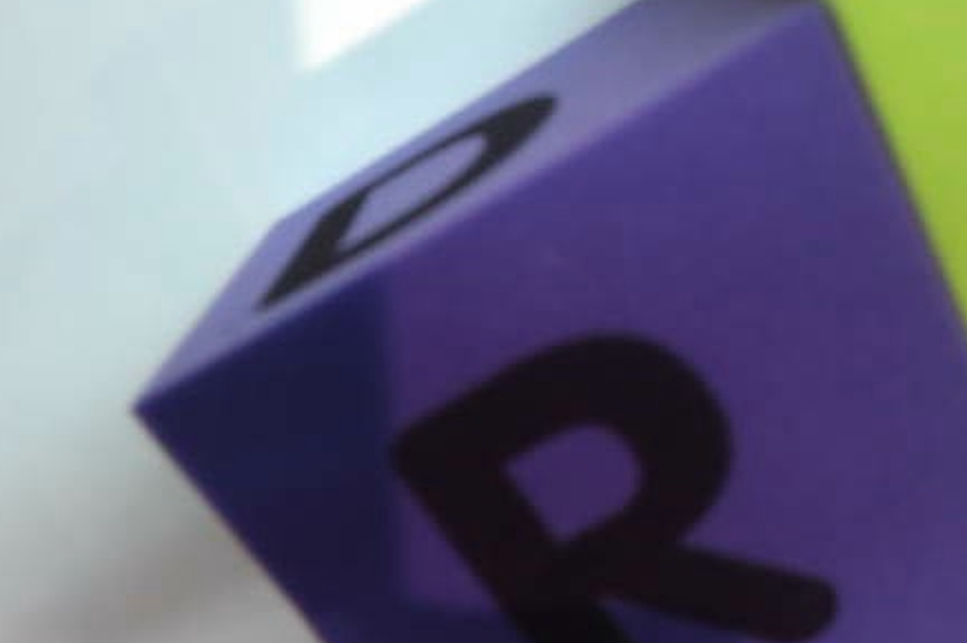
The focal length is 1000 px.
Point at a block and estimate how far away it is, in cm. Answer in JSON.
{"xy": [597, 420], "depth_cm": 6.7}
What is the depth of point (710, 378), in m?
0.067
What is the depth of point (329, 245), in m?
0.077
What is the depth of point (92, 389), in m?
0.120
